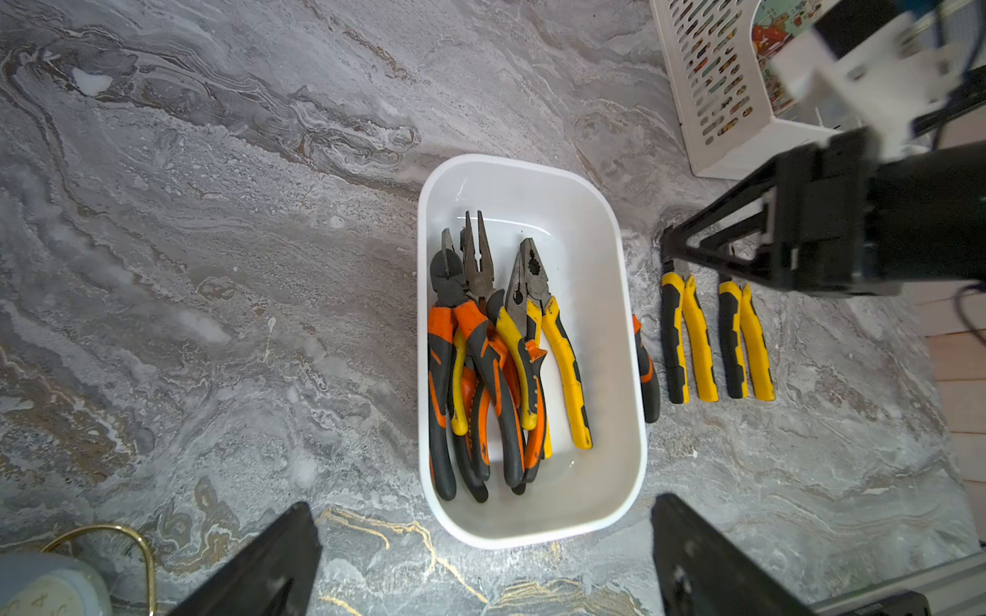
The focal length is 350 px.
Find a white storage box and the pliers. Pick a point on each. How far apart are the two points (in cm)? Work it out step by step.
White storage box: at (535, 201), depth: about 29.3 cm
Pliers: at (542, 302), depth: about 29.5 cm
Difference in the image plane: about 8.0 cm
Depth difference = 29.5 - 29.3 = 0.2 cm
Distance = sqrt(difference in the image plane^2 + depth difference^2) = sqrt(8.0^2 + 0.2^2) = 8.0 cm
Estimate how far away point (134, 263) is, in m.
0.227
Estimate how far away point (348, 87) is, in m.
0.298
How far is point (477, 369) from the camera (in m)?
0.244
